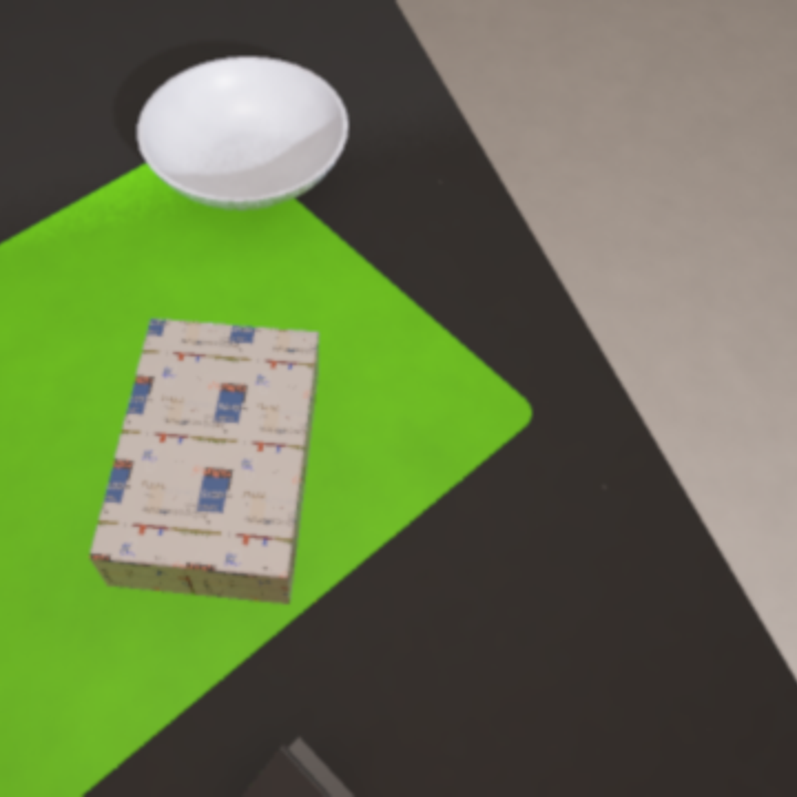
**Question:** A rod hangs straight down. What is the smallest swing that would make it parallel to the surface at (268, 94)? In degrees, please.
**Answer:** 43

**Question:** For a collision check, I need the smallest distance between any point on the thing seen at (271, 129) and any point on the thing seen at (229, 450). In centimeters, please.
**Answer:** 11

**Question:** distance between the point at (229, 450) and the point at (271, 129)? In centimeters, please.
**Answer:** 33

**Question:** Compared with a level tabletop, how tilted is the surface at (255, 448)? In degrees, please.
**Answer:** 0

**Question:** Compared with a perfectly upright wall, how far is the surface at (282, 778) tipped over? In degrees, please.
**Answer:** 54

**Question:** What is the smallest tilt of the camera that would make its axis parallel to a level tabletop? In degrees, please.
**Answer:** 58

